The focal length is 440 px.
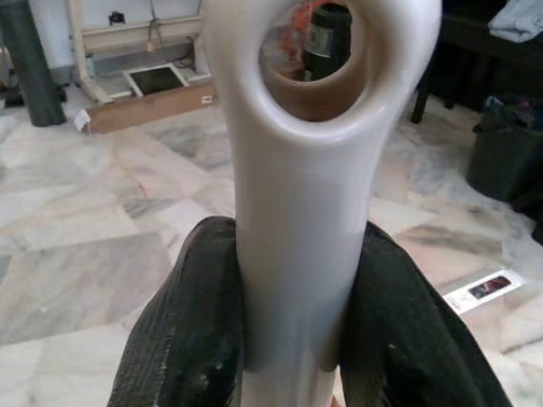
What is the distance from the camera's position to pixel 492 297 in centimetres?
106.6

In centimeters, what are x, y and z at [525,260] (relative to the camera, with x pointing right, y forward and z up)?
(69.7, 122.6, -15.6)

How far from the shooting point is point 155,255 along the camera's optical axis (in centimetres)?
114.4

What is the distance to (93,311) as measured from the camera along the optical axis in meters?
0.99

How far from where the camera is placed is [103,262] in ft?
3.65

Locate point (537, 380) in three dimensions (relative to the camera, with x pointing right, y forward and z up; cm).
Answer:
(55.2, 92.7, -36.9)

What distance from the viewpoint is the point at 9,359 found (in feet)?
2.89

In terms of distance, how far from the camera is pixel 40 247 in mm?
1142

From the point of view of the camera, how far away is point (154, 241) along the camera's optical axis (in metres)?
1.19

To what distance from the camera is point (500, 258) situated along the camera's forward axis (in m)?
1.22

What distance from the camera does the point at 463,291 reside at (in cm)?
107.2

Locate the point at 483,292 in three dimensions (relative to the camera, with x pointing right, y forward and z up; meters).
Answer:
(0.511, 1.073, -0.215)

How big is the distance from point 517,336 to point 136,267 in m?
0.92

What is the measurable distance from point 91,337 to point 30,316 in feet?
0.53
